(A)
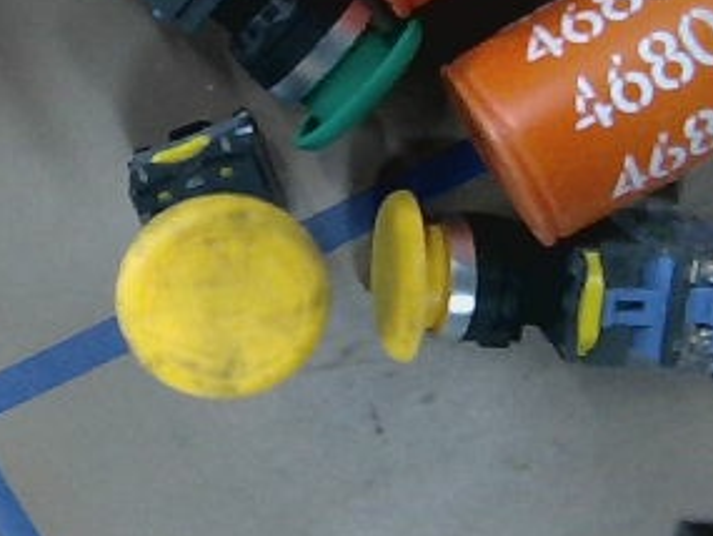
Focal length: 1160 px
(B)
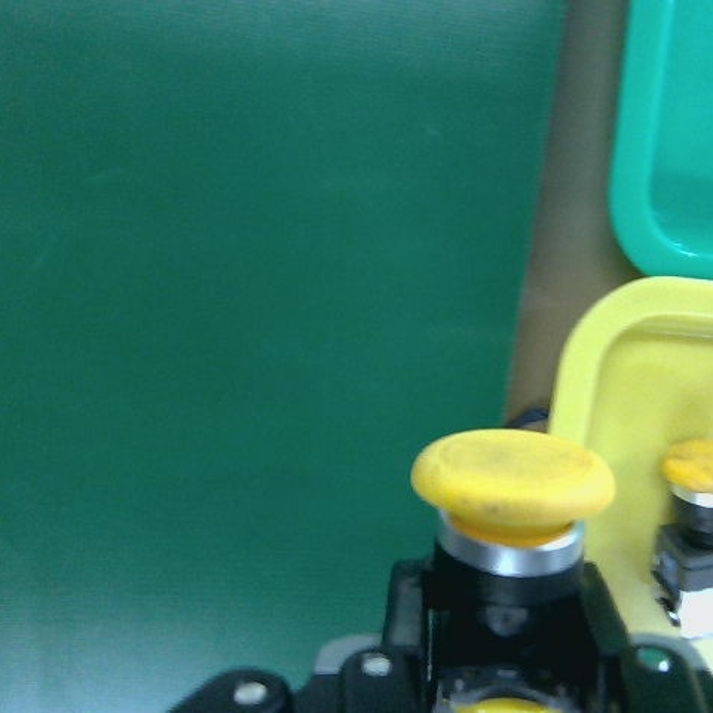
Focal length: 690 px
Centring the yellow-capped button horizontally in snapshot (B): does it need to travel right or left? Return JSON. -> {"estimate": "left"}
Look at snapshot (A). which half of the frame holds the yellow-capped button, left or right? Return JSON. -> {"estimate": "left"}
